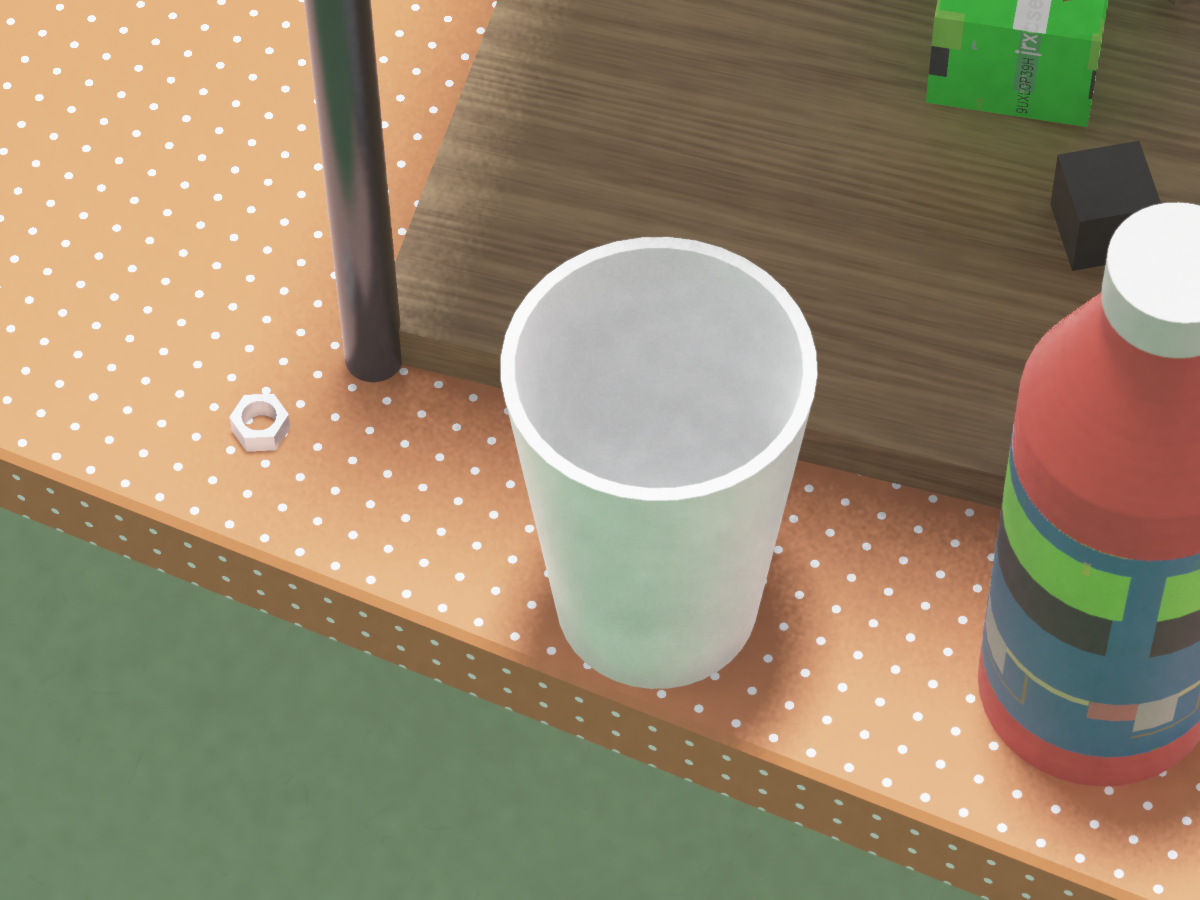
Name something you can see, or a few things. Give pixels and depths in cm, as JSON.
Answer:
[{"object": "cup", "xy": [658, 411], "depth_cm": 94.2}]

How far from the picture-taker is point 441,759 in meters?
1.953

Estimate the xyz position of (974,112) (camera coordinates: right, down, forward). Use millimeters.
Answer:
(98, -88, 1027)

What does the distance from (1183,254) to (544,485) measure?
0.159 metres

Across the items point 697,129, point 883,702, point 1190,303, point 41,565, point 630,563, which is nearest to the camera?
point 1190,303

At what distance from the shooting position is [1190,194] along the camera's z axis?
1013 millimetres

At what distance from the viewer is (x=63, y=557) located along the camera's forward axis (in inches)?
79.45

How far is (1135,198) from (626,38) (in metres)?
0.146

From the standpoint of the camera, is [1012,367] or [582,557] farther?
[1012,367]

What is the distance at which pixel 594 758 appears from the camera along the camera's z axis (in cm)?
195.3

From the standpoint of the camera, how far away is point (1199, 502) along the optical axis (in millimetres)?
833

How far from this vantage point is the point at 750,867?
1.920 metres

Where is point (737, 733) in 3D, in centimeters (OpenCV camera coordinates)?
(3.3, 6.8, 94.7)

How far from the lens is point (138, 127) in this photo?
3.433ft

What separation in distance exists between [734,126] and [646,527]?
0.186m

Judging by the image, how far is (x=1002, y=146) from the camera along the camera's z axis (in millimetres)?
1021

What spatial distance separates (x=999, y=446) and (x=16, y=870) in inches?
41.18

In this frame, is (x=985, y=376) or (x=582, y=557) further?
(x=985, y=376)
